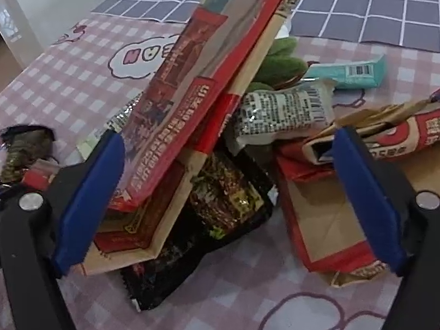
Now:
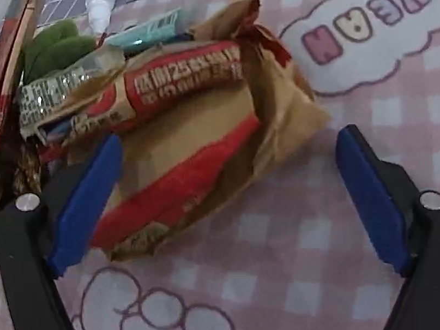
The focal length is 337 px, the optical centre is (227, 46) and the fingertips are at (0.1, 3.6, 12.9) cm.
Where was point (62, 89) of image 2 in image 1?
[291, 107]
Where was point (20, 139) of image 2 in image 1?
[226, 146]
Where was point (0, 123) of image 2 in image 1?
[224, 125]
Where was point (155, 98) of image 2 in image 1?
[435, 140]
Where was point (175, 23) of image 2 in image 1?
[374, 75]
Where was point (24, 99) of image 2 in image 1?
[249, 105]
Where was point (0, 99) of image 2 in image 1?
[225, 98]
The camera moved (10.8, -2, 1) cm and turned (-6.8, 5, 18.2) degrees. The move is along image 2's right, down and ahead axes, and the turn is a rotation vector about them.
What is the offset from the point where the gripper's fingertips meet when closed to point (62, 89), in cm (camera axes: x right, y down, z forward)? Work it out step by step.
In image 1: (291, 107)
Lens distortion: too large to triangulate
Estimated depth ≈ 15.8 cm
Right of the camera ≈ -8.5 cm
Down from the camera ≈ 2.2 cm
Offset = (right, down, depth) - fingertips = (-8.5, 2.2, 15.8) - (0.1, 3.6, 12.9) = (-8.6, -1.4, 2.9) cm
If I closed now, would that point be between the fingertips? no
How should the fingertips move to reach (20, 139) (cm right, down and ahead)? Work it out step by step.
In image 1: (226, 146)
Lens distortion: too large to triangulate
Estimated depth ≈ 15.3 cm
Right of the camera ≈ -11.3 cm
Down from the camera ≈ 5.1 cm
Offset = (right, down, depth) - fingertips = (-11.3, 5.1, 15.3) - (0.1, 3.6, 12.9) = (-11.4, 1.5, 2.4) cm
If I closed now, would that point be between the fingertips? no
